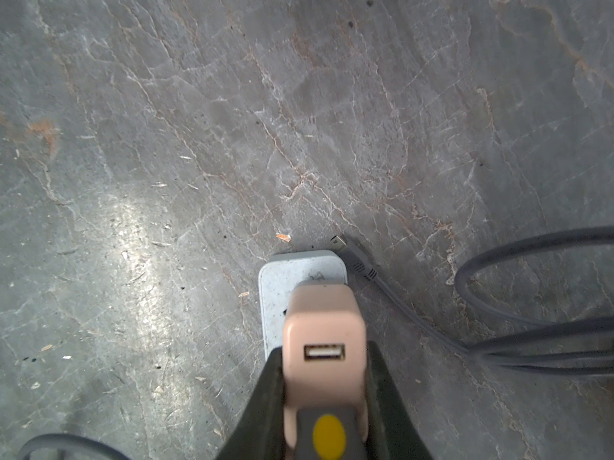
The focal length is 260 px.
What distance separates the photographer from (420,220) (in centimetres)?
15.4

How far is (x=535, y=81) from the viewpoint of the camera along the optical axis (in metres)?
0.149

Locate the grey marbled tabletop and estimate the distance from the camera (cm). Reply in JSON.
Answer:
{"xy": [194, 139], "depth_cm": 14.7}

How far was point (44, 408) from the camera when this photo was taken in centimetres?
15.7

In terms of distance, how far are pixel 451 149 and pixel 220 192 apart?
0.139 meters

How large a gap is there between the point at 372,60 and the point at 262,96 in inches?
2.62

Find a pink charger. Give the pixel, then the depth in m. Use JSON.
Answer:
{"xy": [324, 318], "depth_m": 0.082}

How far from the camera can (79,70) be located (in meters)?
0.143

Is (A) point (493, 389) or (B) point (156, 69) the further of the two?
(A) point (493, 389)

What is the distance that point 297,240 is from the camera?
153 mm

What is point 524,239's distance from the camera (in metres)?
0.156

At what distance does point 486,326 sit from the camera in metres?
0.161

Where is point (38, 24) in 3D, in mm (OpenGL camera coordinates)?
(-142, 102, -140)

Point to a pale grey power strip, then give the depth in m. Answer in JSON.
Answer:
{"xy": [274, 287], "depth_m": 0.131}

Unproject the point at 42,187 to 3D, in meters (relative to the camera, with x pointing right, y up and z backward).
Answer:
(-0.144, 0.022, -0.147)

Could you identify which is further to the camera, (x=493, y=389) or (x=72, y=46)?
(x=493, y=389)

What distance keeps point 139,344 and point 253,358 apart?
6.5 centimetres

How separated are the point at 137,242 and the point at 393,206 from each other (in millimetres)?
150

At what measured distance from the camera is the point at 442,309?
15.9 centimetres
